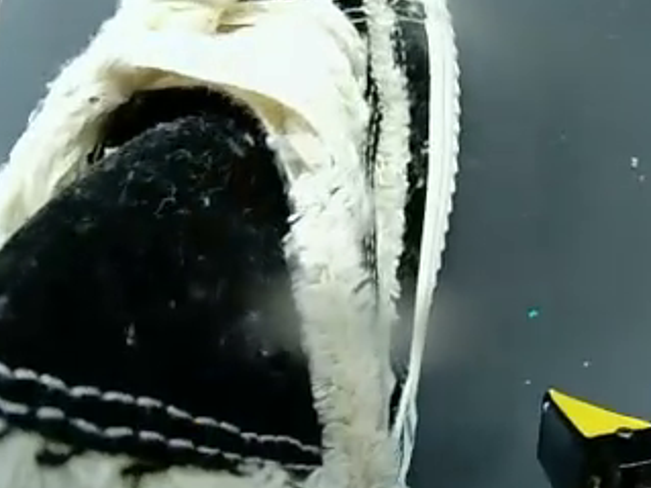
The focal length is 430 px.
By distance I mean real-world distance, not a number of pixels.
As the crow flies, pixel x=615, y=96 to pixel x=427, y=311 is 4 inches.
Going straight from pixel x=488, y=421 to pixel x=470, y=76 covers 5 inches.
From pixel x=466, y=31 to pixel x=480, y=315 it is 4 inches.
